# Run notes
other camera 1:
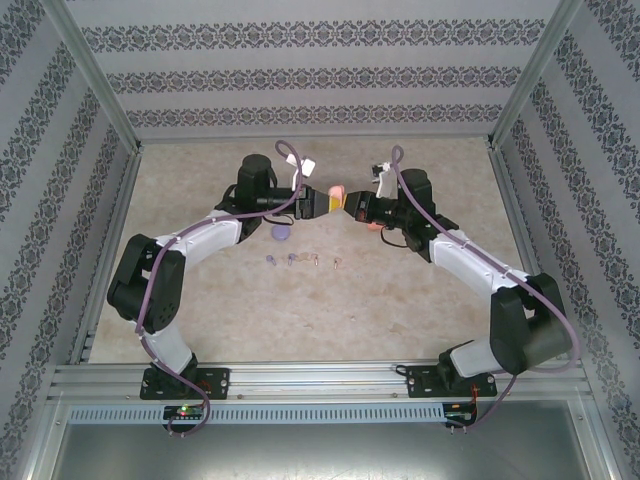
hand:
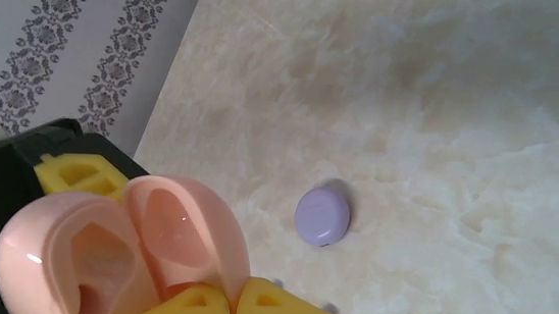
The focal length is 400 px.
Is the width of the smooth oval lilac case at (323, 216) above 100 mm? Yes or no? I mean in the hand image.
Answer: No.
